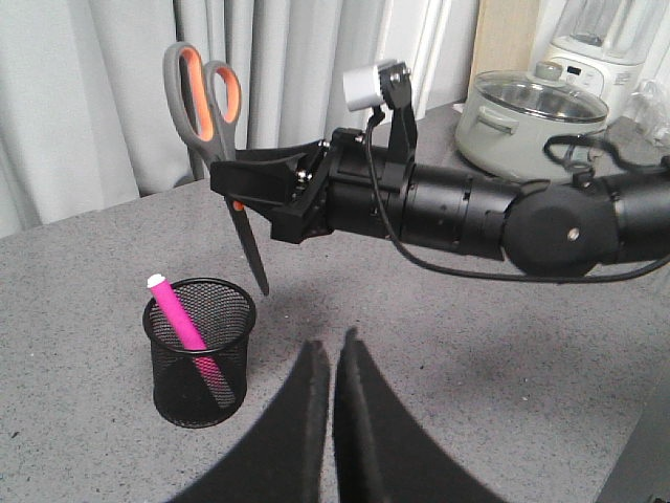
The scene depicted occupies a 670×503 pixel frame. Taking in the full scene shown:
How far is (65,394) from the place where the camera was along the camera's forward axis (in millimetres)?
448

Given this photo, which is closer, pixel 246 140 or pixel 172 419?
pixel 172 419

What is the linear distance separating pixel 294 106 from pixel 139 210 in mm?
332

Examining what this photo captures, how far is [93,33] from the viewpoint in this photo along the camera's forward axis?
21.99 inches

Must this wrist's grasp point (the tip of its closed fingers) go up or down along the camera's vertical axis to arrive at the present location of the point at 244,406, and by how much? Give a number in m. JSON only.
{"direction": "down", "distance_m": 0.123}

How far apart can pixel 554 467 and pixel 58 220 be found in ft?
1.994

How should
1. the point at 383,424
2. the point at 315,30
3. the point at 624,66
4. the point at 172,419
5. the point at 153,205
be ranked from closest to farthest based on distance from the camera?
1. the point at 383,424
2. the point at 172,419
3. the point at 153,205
4. the point at 315,30
5. the point at 624,66

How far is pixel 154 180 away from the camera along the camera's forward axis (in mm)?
763

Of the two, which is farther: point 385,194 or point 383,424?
point 385,194

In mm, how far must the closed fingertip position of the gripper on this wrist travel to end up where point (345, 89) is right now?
215

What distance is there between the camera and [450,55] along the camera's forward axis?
111.2cm

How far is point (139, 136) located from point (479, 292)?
0.498 m

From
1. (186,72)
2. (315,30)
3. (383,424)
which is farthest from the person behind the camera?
(315,30)

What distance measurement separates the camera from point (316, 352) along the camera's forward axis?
107mm

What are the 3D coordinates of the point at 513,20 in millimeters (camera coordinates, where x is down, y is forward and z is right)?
(-470, 1164, 398)

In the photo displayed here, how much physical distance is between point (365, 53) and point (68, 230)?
579mm

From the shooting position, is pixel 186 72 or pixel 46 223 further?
pixel 46 223

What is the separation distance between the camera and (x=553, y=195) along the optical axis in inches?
11.57

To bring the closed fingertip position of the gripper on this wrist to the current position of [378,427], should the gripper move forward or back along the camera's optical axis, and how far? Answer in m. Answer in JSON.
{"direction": "back", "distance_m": 0.038}

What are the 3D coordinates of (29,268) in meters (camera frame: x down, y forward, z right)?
(0.041, 0.565, -0.331)

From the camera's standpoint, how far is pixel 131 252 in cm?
61.3

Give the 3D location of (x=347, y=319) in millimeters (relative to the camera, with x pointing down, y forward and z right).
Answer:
(99, 577, 13)

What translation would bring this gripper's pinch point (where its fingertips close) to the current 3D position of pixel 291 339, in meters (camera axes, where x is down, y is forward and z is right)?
(0.080, 0.423, -0.046)

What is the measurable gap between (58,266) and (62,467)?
0.247 m

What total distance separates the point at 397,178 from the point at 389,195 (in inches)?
0.44

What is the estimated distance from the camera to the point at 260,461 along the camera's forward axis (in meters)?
0.068

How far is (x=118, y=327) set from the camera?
51.8 centimetres
